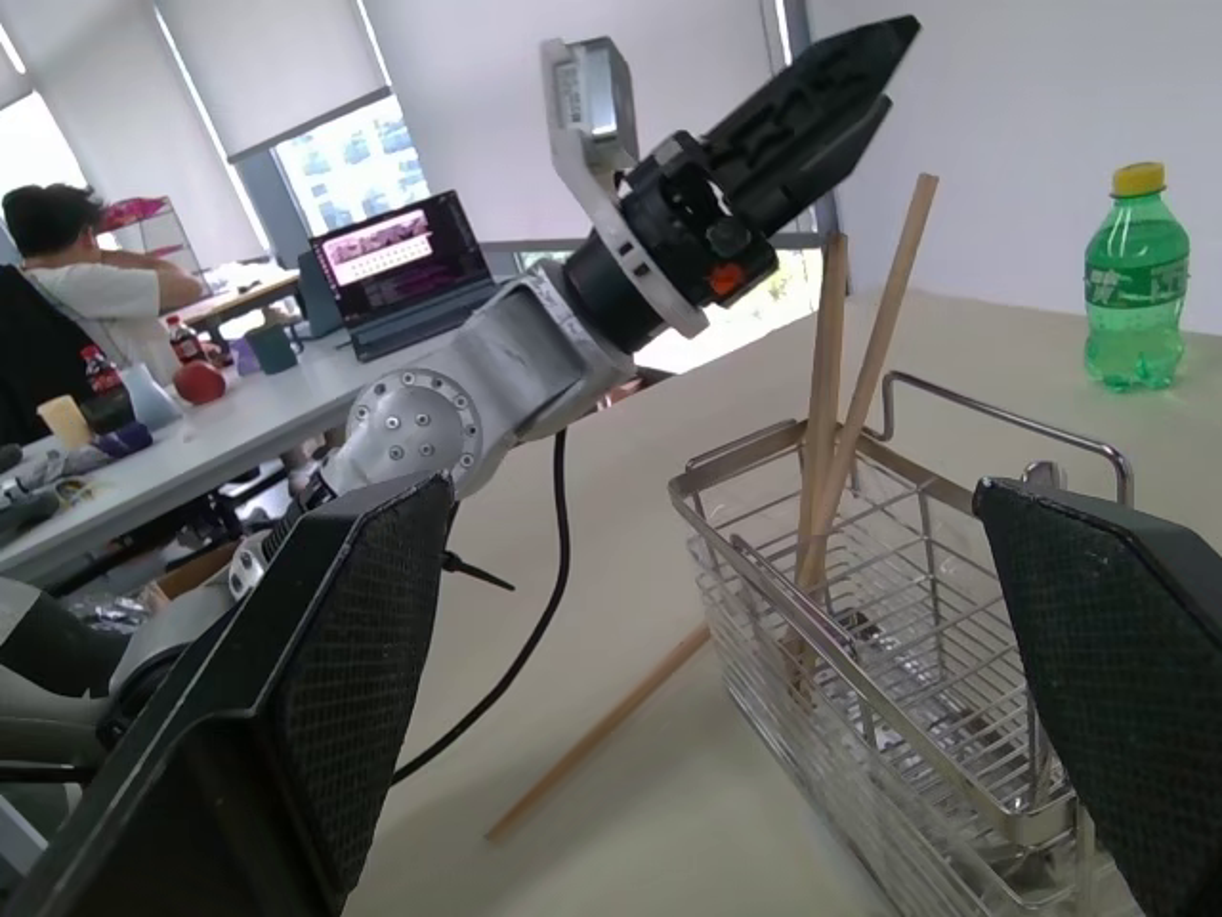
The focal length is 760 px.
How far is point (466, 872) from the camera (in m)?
0.358
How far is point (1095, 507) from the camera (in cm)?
8.1
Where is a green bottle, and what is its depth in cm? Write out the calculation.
Position in the image: (1137, 279)
Endpoints: (1128, 391), (1144, 162)
Size in pixels = √((1144 - 1128)² + (391 - 162)²) = 230 px
Real size ≈ 16.2 cm
Distance = focal length × real size / size in pixels = 760 × 16.2 / 230 = 53.5 cm
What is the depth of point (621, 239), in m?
0.262
